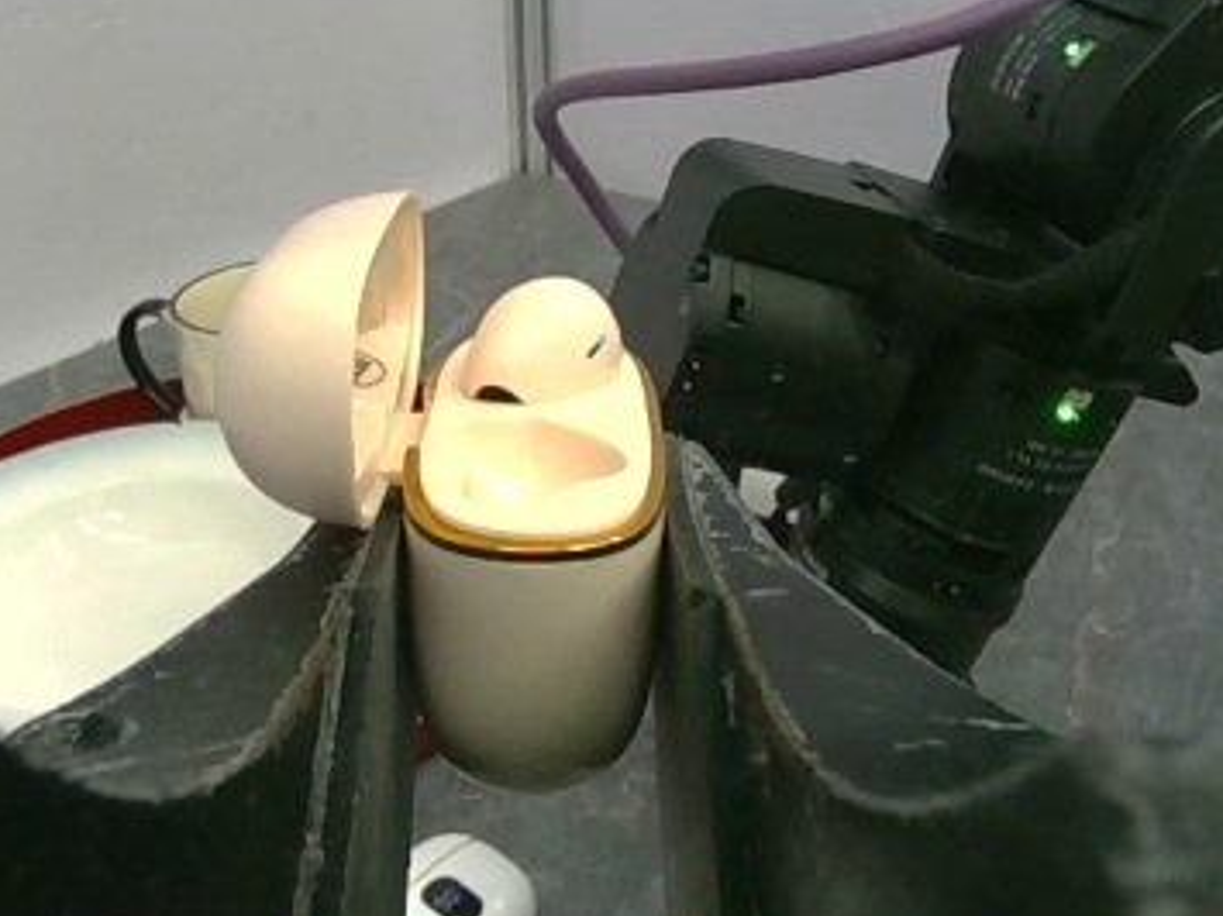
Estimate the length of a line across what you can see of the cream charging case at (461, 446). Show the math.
Real span ≈ 5.1 cm
Endpoints: (301, 221), (642, 701)
Span in pixels = √((642 - 301)² + (701 - 221)²) = 589 px
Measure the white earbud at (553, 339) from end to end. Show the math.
Real span ≈ 1.4 cm
Endpoints: (473, 339), (618, 339)
Span in pixels = 618 - 473 = 145 px
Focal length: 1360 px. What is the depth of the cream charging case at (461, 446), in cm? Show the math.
Depth = focal length × real span / span in pixels = 1360 × 5.1 / 589 = 11.8 cm
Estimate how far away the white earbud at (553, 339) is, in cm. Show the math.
Depth = focal length × real span / span in pixels = 1360 × 1.4 / 145 = 13.1 cm
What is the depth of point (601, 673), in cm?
11.0
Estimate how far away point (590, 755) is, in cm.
11.2
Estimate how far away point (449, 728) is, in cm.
11.3
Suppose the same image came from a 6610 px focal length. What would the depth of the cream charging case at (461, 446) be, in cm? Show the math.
Depth = focal length × real span / span in pixels = 6610 × 5.1 / 589 = 57.2 cm
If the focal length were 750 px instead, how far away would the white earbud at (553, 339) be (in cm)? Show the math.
Depth = focal length × real span / span in pixels = 750 × 1.4 / 145 = 7.2 cm
